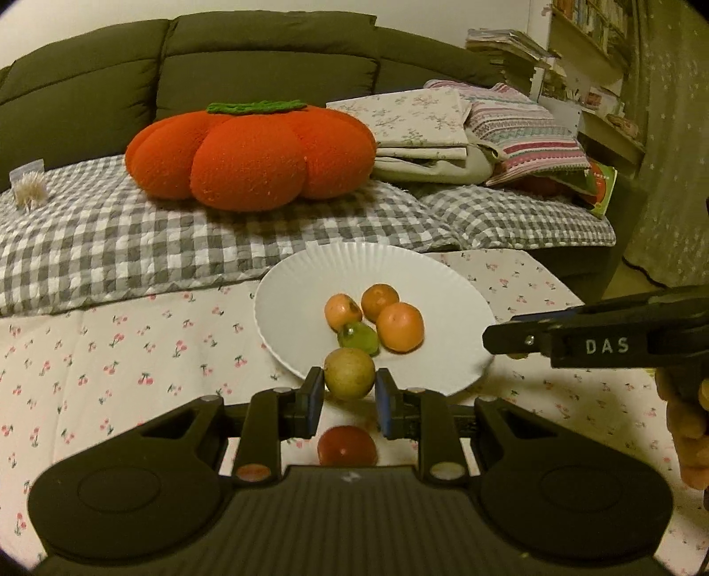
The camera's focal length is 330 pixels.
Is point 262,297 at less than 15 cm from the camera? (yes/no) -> No
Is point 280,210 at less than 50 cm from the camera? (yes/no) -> Yes
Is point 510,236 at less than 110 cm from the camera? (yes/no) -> Yes
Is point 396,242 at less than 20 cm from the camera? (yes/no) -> No
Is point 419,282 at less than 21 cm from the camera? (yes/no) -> No
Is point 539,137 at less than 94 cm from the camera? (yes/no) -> Yes
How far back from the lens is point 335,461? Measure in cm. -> Approximately 18.2 cm
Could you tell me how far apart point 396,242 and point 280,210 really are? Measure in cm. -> Approximately 15.0 cm
